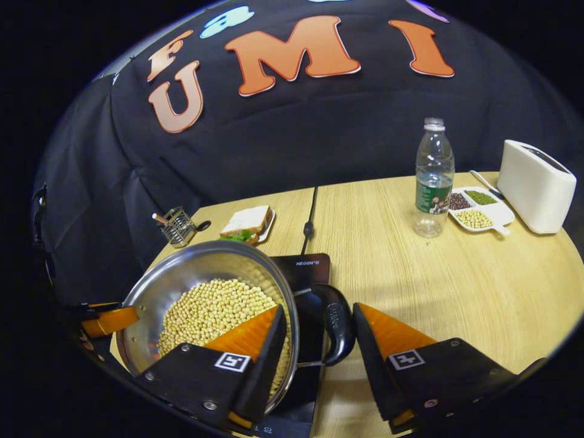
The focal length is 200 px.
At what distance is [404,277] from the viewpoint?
0.771 ft

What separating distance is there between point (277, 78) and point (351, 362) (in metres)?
0.69

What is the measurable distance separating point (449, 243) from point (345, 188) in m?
0.32

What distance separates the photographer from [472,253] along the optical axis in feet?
0.68

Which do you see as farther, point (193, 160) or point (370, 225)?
point (193, 160)

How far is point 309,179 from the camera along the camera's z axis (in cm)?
61.6

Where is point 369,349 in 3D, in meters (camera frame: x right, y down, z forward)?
(0.041, 0.083, 0.079)

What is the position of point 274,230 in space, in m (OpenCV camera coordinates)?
(-0.041, 0.030, 0.435)

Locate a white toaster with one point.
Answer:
(536, 186)

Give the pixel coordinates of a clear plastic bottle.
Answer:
(434, 176)

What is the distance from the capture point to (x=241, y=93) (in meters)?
0.45

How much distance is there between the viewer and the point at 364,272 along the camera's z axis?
0.884 feet

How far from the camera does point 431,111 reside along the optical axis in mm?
377

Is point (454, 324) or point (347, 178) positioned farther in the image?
point (347, 178)

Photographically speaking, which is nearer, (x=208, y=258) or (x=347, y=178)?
(x=208, y=258)

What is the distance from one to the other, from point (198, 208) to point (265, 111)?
0.49m

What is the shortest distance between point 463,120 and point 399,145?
262 millimetres

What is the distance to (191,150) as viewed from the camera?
58.2cm

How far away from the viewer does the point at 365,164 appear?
0.55 meters
